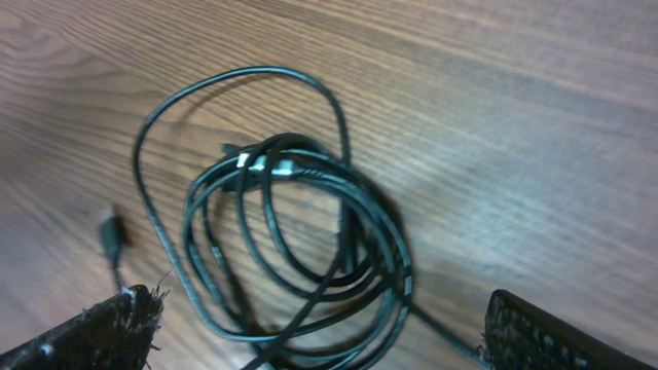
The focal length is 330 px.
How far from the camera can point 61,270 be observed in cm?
24.7

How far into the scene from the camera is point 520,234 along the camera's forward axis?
0.552 ft

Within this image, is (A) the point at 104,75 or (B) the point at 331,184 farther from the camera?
(A) the point at 104,75

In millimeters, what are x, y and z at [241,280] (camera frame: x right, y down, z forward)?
(-53, 60, 206)

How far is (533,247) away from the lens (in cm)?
16.6

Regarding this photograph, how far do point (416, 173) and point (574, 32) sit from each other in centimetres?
11.0

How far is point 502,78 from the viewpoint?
0.182 m

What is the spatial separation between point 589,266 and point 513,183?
2.02 inches

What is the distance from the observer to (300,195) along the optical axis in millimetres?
204

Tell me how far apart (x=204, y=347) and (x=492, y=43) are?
0.249 metres

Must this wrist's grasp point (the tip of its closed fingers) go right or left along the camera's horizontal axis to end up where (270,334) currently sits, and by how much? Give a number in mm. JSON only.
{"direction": "left", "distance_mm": 32}

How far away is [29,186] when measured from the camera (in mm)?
269

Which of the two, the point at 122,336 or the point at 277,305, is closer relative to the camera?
the point at 122,336

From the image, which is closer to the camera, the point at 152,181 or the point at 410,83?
the point at 410,83

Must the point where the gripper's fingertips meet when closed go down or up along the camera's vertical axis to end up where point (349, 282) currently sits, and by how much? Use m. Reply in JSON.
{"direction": "down", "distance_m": 0.019}

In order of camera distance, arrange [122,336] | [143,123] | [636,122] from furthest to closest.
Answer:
[143,123]
[636,122]
[122,336]

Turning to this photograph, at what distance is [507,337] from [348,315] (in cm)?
10.6

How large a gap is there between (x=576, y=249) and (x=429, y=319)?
0.260ft

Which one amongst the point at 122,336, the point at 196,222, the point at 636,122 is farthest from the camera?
the point at 196,222

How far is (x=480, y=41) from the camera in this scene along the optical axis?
188 mm

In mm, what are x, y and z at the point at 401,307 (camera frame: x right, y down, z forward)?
(40, 66, 176)

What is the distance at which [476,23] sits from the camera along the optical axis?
190 mm

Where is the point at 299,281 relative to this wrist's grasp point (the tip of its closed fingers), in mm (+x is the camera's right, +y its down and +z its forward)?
(-15, 23, 102)

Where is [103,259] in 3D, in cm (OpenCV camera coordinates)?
(-16.0, 5.5, 23.8)

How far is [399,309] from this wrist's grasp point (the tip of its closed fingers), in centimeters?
9.7

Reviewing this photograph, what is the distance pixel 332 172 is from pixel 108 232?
16.8 cm

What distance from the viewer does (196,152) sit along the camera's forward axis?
0.229m
